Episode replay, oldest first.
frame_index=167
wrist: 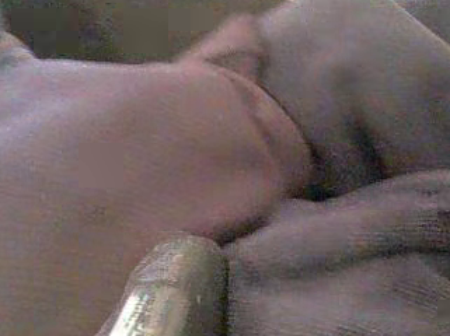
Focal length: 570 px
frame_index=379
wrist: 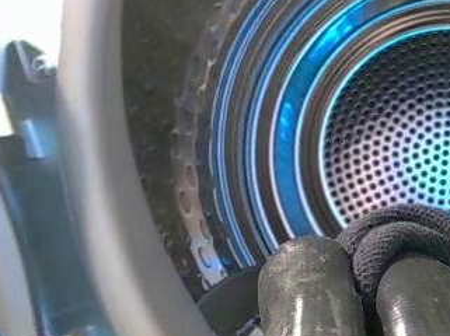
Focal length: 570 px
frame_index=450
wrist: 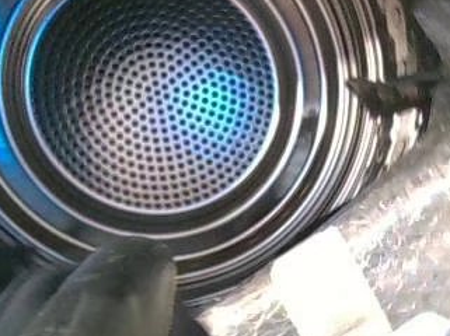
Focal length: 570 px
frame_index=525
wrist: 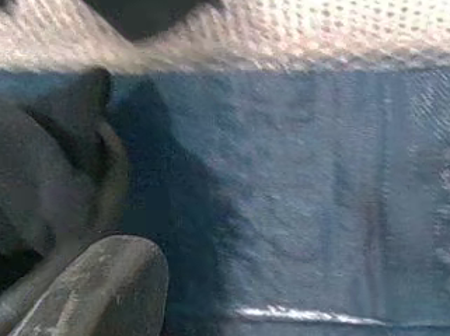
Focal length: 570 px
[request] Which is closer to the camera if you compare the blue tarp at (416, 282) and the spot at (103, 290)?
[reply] spot at (103, 290)
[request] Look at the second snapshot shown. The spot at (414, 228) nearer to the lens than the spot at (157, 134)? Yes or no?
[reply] Yes.
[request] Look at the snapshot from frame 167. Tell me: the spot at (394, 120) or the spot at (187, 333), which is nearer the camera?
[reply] spot at (187, 333)
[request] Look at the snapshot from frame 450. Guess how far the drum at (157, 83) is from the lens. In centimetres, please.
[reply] 76.6
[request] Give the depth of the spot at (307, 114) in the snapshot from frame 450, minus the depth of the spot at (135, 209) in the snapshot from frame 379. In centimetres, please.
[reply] 49.9
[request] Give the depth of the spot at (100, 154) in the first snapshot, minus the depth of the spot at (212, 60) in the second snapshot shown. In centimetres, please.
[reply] -60.3
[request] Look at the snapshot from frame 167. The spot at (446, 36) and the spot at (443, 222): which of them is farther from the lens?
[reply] spot at (446, 36)
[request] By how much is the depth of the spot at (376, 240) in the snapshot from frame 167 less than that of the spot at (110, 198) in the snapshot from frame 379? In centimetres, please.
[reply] 14.6
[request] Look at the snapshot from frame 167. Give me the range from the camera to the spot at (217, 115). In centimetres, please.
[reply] 13.2
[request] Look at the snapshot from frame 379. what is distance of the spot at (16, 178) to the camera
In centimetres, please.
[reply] 23.2
